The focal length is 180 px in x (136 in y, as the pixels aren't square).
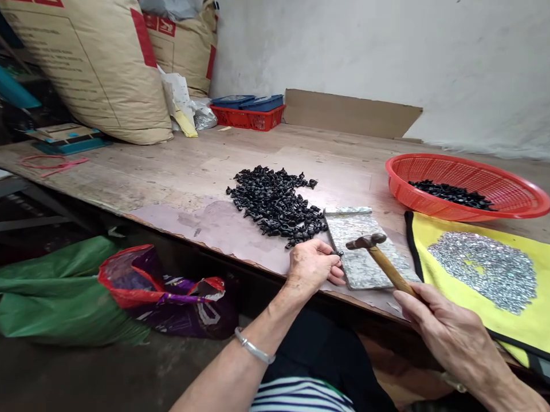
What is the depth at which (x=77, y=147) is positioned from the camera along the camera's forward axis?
0.649 m

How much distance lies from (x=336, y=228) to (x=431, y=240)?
19.0cm

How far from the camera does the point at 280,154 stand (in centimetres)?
68.0

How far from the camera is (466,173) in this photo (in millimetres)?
494

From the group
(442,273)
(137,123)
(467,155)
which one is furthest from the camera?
(467,155)

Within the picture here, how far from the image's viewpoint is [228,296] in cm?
72.5

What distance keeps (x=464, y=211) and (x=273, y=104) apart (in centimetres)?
82.5

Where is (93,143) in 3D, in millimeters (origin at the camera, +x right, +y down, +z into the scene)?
(-673, -308, 673)

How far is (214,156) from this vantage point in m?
0.644

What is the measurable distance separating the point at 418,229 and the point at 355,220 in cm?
13.2

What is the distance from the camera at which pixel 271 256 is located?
12.93 inches

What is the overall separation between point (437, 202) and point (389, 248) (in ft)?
0.497

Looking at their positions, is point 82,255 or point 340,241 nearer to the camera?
point 340,241

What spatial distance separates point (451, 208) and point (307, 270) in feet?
1.063

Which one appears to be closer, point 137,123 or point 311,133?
point 137,123

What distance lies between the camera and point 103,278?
0.429 metres

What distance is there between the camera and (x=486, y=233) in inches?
14.92

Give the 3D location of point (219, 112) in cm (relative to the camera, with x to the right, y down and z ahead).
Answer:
(-26.8, -60.1, 87.6)

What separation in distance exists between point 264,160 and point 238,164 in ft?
0.314

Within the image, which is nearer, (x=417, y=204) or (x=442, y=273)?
(x=442, y=273)

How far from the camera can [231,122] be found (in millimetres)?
890

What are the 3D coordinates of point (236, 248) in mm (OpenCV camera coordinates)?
(-72, 106, 343)

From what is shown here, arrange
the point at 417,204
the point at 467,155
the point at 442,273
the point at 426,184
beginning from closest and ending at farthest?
the point at 442,273 < the point at 417,204 < the point at 426,184 < the point at 467,155
